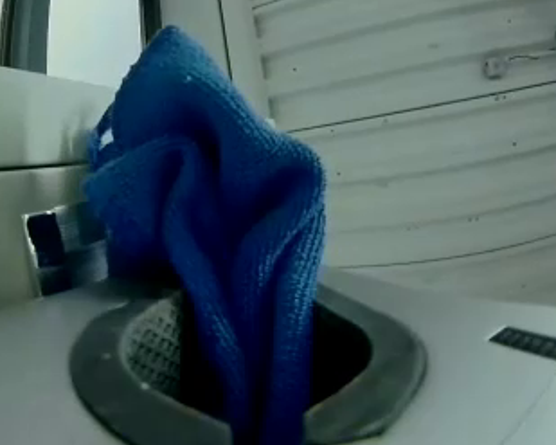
Q1. Which object, the spot at pixel (304, 8) or the spot at pixel (186, 128), has more distance to the camera?
A1. spot at pixel (304, 8)

Q2. How much is the distance from the cloth seen at (213, 208) to the spot at pixel (391, 80)? Report lengths in inches. Digits only.
A2. 52

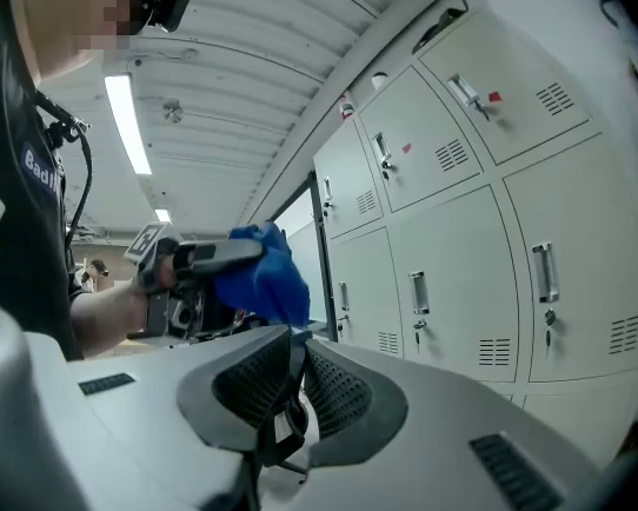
Q3. Which object, the cloth seen at (260, 273) or the spot at pixel (287, 193), has more distance to the camera?
A3. spot at pixel (287, 193)

Q4. How much is the distance from the spot at pixel (277, 167) to the spot at pixel (271, 179)? Report lengths in inches. Digits only.
A4. 9

